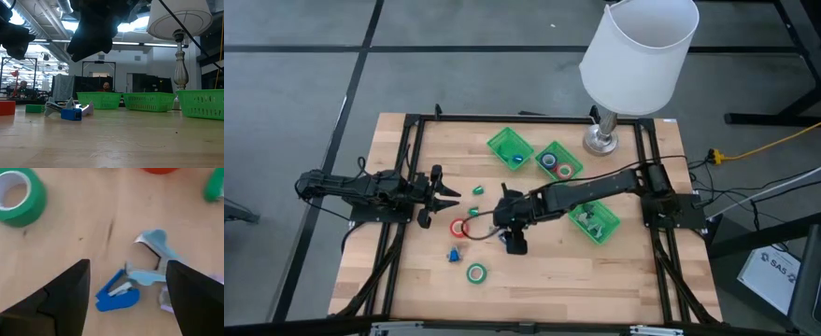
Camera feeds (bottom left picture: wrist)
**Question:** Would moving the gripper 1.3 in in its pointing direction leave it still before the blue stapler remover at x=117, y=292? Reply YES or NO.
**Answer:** YES

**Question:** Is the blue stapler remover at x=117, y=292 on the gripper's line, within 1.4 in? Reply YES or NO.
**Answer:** NO

